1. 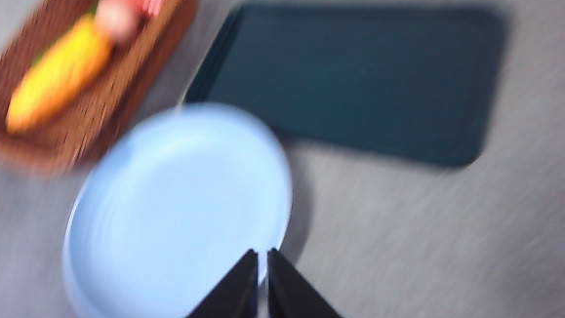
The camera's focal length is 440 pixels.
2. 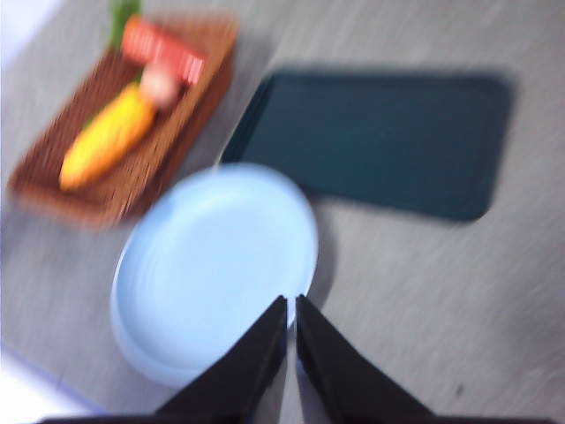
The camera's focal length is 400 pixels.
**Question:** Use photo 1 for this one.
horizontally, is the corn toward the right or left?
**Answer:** left

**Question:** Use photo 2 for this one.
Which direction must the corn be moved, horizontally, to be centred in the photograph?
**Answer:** right

